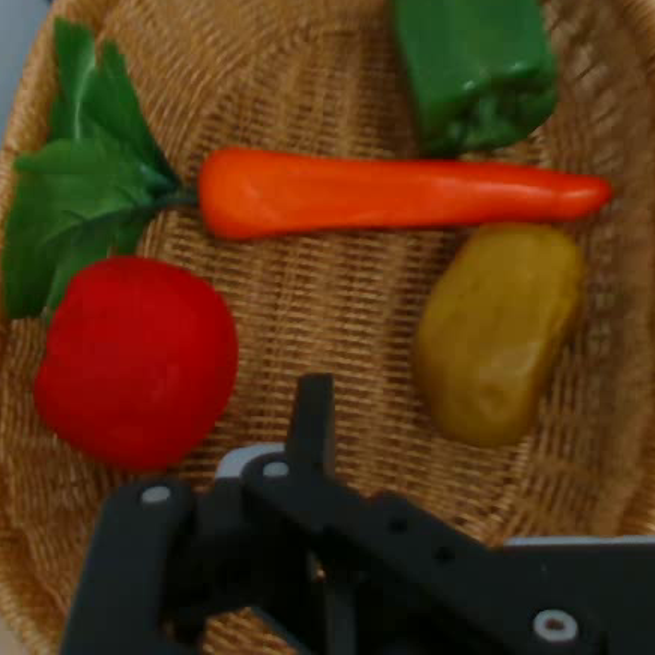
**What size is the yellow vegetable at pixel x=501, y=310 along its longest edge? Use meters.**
around 0.091 m

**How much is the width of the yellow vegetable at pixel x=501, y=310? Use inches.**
Around 2.1 in across.

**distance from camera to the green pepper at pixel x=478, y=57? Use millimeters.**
It's about 369 mm away.

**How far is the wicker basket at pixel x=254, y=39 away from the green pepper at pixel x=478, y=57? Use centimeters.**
Straight line: 13.0 cm.

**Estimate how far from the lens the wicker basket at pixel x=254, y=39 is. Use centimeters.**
That's 44.6 cm.

